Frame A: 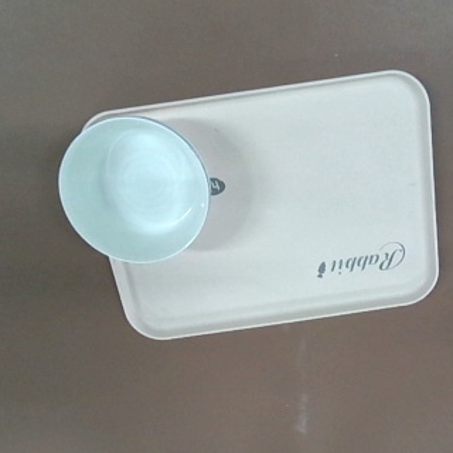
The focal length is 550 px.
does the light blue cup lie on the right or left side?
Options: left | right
left
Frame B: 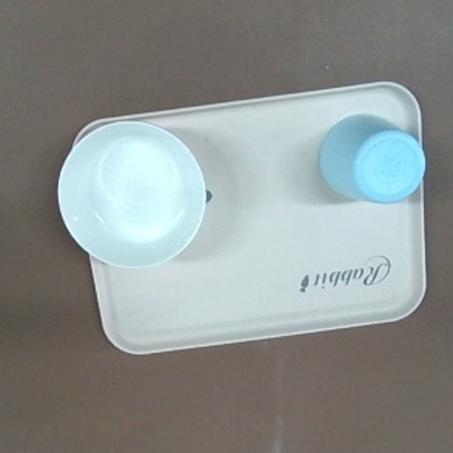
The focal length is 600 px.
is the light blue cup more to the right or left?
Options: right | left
right
